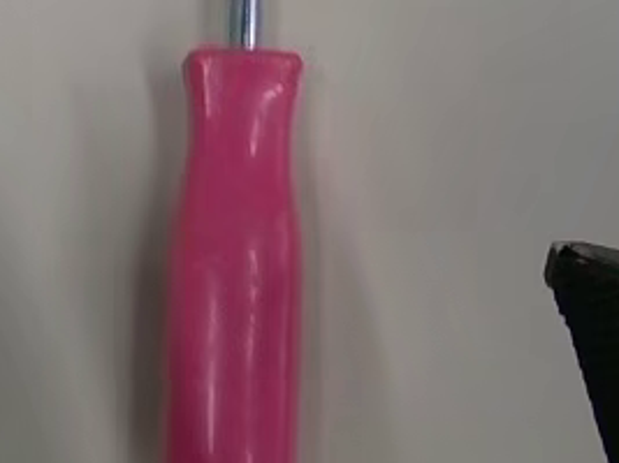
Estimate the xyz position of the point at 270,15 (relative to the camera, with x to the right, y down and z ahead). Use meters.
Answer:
(-0.007, -0.036, 0.154)

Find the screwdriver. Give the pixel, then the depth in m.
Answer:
(230, 334), 0.137 m

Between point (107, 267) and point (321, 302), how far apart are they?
0.04 metres

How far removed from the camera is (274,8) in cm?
15.4

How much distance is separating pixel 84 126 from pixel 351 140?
0.04 metres

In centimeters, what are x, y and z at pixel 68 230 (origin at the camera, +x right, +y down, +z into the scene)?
(-4.1, 0.0, 15.1)

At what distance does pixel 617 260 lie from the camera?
0.10 meters

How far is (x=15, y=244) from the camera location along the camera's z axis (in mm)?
150

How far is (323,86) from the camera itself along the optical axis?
155mm

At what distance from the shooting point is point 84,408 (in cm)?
15.2

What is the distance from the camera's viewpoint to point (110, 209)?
152 mm

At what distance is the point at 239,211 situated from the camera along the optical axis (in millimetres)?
138

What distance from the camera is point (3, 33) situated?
5.90 inches

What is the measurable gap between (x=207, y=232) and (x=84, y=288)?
0.091ft

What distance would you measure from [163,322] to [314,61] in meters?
0.05
